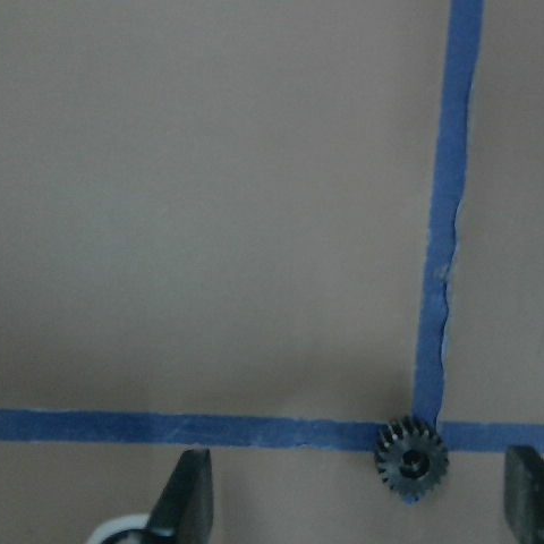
1. L/R offset to the small dark toothed bearing gear near (x=410, y=453) from the tips? Round it.
right by 2 cm
2. What depth does the camera see the small dark toothed bearing gear near (x=410, y=453) at? Round it.
roughly 16 cm
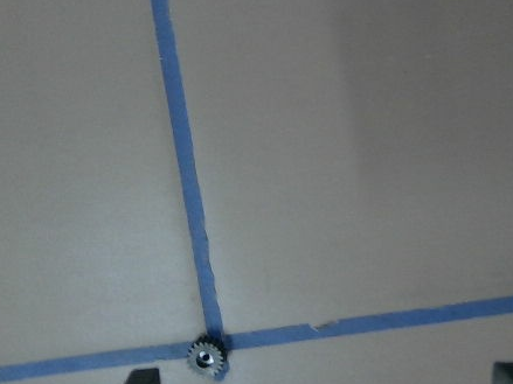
3. L/R offset to the small dark toothed bearing gear near (x=206, y=357) from the tips? Round it.
left by 6 cm
4. What depth does the camera see the small dark toothed bearing gear near (x=206, y=357) at? Round it.
roughly 32 cm
